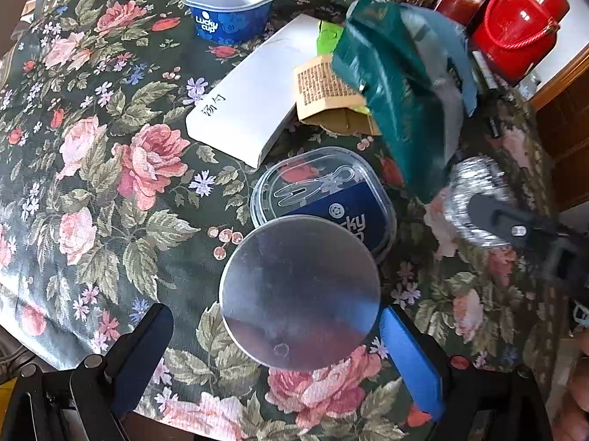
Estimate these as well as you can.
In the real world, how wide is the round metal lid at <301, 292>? That'd be about 0.066 m.
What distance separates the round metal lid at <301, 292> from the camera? Its depth is about 0.101 m.
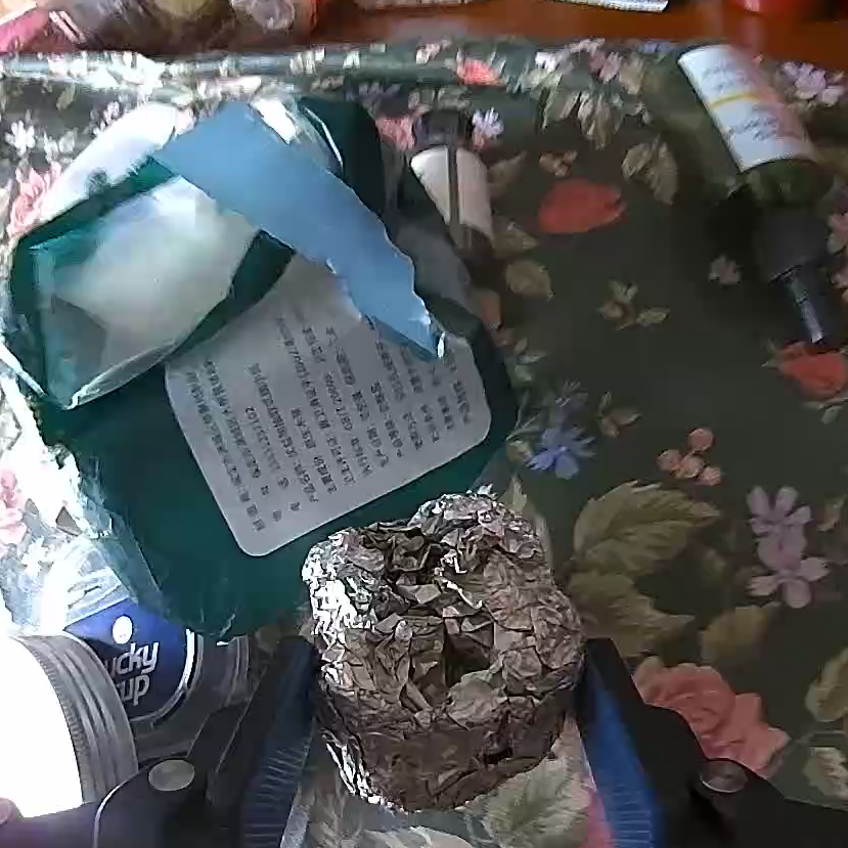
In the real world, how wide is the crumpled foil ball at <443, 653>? That'd be about 0.047 m.
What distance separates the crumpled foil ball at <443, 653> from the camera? Its depth is about 0.103 m.
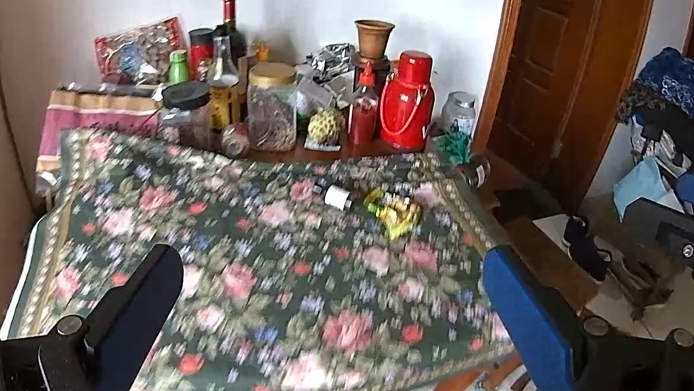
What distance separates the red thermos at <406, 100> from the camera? Its depth is about 0.682 m.
